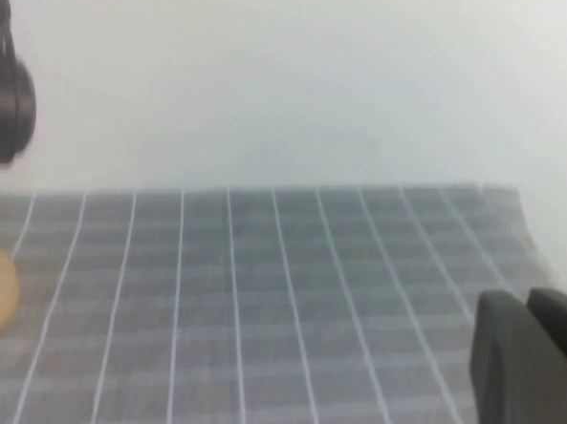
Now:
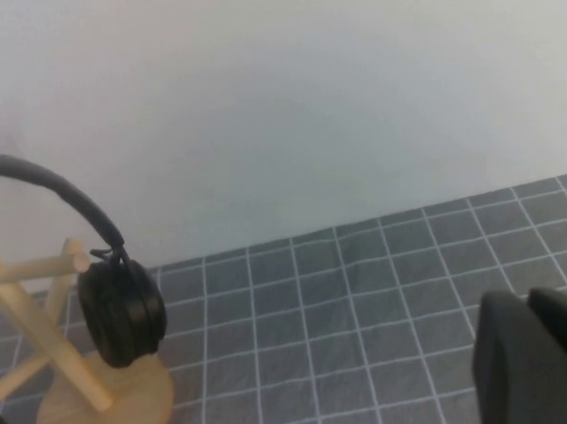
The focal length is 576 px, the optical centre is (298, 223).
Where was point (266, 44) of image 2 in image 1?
[188, 48]
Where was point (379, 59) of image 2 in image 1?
[281, 90]
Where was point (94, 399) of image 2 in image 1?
out of view
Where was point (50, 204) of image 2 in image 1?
out of view
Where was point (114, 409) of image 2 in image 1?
out of view
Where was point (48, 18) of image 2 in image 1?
out of view
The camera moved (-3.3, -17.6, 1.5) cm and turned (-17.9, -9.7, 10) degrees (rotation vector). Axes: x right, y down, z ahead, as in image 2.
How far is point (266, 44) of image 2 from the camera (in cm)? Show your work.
Match in image 1: (188, 48)
Lens distortion: small
With the camera's turn undone = (188, 48) rotated by (17.9, 9.7, -10) degrees = (228, -151)
Parallax in y = -151 − 44 = -195 px
Pixels from centre = -151 − 223 = -374 px
Depth = (focal length × move down − pixels from centre × move ahead) ÷ parallax = (576 × (-17.6) − (-374) × 1.5) ÷ (-195) = (-10137.6 − (-561)) ÷ (-195) = -9576.6 ÷ (-195) = 49.1 cm
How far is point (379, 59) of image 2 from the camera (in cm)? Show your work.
Match in image 1: (281, 90)
Lens distortion: small
With the camera's turn undone = (281, 90) rotated by (17.9, 9.7, -10) degrees = (340, -126)
Parallax in y = -126 − 59 = -185 px
Pixels from centre = -126 − 223 = -349 px
Depth = (focal length × move down − pixels from centre × move ahead) ÷ parallax = (576 × (-17.6) − (-349) × 1.5) ÷ (-185) = (-10137.6 − (-523.5)) ÷ (-185) = -9614.1 ÷ (-185) = 52.0 cm
